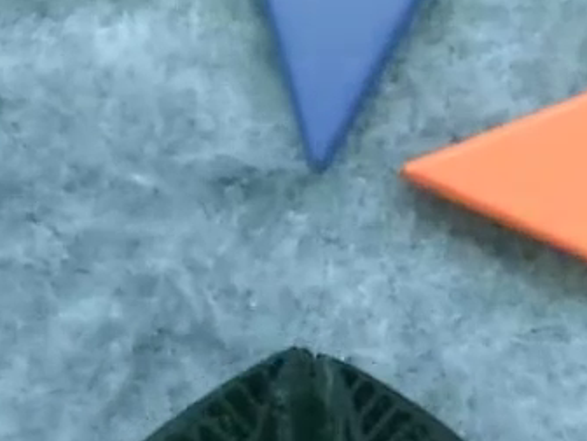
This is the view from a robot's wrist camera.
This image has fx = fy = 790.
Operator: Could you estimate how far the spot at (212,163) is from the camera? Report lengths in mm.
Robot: 129mm
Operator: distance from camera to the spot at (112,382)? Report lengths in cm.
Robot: 13.0cm
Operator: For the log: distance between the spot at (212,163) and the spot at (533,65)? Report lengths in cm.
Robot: 5.4cm
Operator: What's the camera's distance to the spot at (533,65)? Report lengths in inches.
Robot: 4.9in
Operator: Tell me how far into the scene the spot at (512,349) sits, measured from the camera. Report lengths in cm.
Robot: 12.4cm
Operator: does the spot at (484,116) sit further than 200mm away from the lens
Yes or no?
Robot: no
